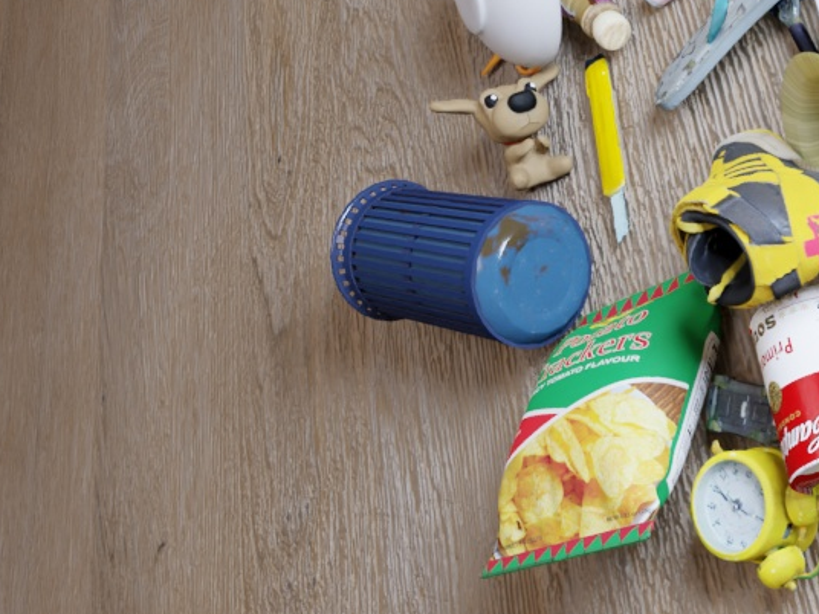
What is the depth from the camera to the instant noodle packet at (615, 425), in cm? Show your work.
Edges: (692, 276), (481, 575)
Physical size parallel to the image plane ≈ 28.4 cm
Apparent size = √((692 − 481)² + (575 − 276)²) = 366 px
Focal length ≈ 1400 px
Distance = focal length × physical size ÷ apparent size = 1400 × 28.4 ÷ 366 = 108.6 cm
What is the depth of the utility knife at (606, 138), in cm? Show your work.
Edges: (594, 57), (622, 241)
Physical size parallel to the image plane ≈ 16.6 cm
Apparent size = √((622 − 594)² + (241 − 57)²) = 186 px
Distance = focal length × physical size ÷ apparent size = 1400 × 16.6 ÷ 186 = 124.9 cm
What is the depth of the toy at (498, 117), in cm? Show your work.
Edges: (429, 108), (559, 69)
Physical size parallel to the image plane ≈ 12.7 cm
Apparent size = √((559 − 429)² + (108 − 69)²) = 136 px
Distance = focal length × physical size ÷ apparent size = 1400 × 12.7 ÷ 136 = 130.7 cm
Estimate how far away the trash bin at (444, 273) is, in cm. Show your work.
Edges: (331, 237), (589, 290)
Physical size parallel to the image plane ≈ 24.1 cm
Apparent size = √((589 − 331)² + (290 − 237)²) = 263 px
Distance = focal length × physical size ÷ apparent size = 1400 × 24.1 ÷ 263 = 128.3 cm
